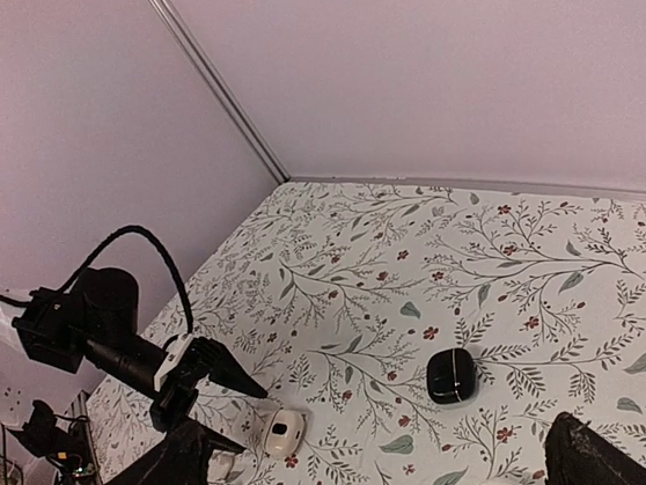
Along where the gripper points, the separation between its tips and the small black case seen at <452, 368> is 19.1 cm.
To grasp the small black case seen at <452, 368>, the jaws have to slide right.
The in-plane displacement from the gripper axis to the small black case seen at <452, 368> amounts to 7.0 cm right and 15.6 cm down.
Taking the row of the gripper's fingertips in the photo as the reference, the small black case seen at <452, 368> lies above it.
